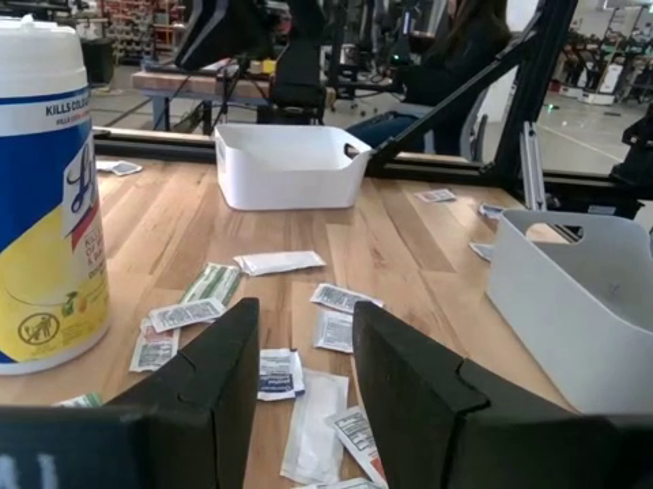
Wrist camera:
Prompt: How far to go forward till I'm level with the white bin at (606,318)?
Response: Looks like 144 mm.

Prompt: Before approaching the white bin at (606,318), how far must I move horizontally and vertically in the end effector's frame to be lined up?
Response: Move 194 mm right and 78 mm down.

